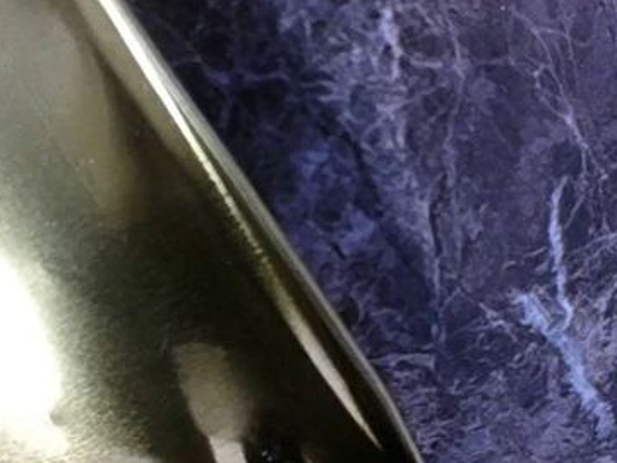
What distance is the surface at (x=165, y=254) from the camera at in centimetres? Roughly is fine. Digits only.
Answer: 7
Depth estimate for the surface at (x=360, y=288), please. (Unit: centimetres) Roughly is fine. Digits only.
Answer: 8
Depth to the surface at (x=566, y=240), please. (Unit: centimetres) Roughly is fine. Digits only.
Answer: 9
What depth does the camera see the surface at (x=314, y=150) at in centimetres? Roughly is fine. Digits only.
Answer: 7
